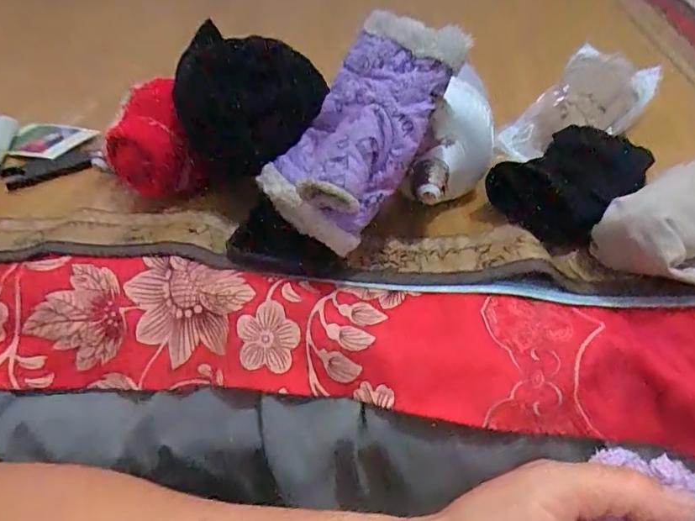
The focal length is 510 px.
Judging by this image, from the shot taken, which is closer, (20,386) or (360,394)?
(360,394)

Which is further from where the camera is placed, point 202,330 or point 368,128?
point 202,330

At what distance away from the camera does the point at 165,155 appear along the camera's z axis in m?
0.38

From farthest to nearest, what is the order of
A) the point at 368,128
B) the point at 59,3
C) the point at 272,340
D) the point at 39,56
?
the point at 39,56 → the point at 59,3 → the point at 272,340 → the point at 368,128

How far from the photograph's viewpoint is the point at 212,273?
34.7 cm

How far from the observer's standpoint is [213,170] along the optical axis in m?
0.40

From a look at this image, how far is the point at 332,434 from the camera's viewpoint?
0.31 m

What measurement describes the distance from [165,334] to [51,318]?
0.255 feet

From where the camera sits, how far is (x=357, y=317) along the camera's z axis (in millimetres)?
325

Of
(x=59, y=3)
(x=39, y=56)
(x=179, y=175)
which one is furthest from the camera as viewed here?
(x=39, y=56)

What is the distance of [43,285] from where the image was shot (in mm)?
361

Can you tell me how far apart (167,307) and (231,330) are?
0.05 metres

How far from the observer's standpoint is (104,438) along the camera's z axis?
0.33 metres

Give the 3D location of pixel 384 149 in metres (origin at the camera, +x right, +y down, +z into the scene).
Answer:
(0.022, -0.065, 0.296)

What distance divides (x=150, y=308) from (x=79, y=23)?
28.2 cm

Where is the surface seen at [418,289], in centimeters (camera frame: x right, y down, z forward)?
(4.8, 2.0, 34.2)

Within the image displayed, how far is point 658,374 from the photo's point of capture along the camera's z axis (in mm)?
284

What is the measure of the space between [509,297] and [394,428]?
4.44 inches

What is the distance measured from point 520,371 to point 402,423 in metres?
0.08

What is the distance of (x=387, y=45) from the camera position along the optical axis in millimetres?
303

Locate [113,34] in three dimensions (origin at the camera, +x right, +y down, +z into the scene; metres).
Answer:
(-0.192, -0.187, 0.439)

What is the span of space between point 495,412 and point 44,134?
18.92 inches

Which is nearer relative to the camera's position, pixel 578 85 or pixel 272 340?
pixel 272 340
